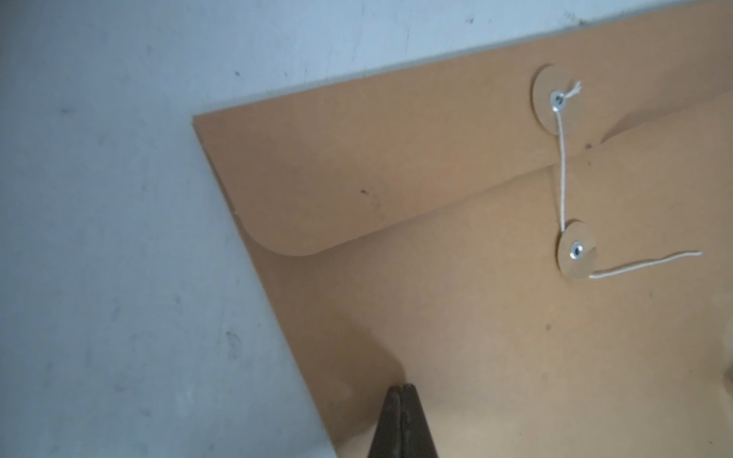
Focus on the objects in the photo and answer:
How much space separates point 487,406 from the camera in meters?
0.112

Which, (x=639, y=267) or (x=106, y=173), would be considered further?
(x=639, y=267)

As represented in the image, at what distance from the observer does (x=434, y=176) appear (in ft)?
0.292

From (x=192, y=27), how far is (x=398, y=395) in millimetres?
120

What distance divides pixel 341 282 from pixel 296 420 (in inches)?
1.89

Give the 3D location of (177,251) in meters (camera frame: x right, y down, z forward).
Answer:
(-0.060, 0.003, 0.075)

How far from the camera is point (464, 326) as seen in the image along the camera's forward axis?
105 mm

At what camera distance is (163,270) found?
0.074 m

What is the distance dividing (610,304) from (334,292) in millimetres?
138

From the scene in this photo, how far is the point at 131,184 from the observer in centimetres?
7.0

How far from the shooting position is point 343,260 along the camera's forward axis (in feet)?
0.291

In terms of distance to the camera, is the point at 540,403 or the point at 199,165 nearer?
the point at 199,165

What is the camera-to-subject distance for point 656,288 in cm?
13.9

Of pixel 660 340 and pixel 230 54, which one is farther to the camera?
pixel 660 340

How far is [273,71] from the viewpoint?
7.8cm

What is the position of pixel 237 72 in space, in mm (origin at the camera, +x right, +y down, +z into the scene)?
(-43, -47, 75)

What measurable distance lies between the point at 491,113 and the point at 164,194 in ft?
0.356

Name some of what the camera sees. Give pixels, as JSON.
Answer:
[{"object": "thin white string", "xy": [563, 178]}]
